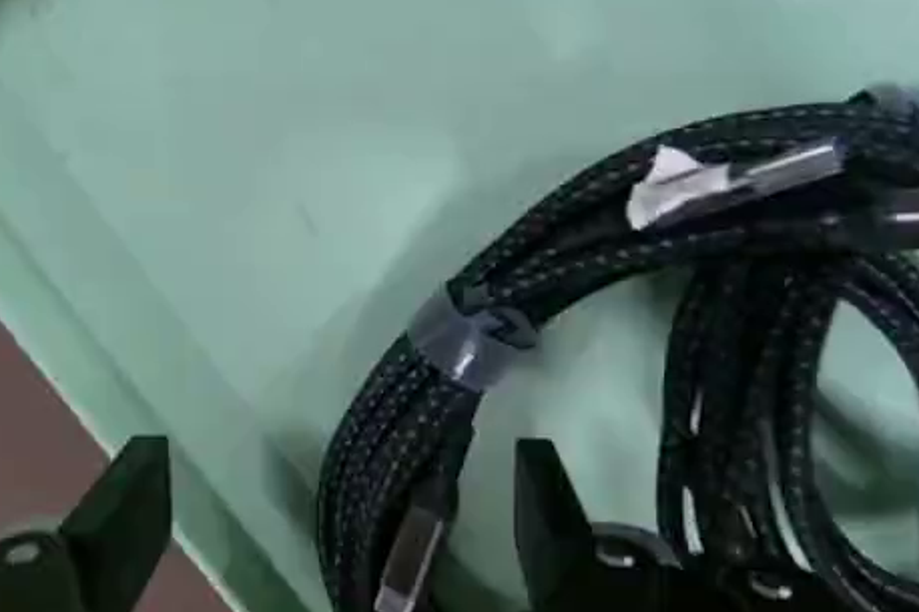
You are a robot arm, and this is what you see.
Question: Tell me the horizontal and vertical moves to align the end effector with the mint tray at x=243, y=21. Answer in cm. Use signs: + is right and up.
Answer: [-2.1, +8.8]

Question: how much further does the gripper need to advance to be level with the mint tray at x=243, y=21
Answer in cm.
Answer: 1.4

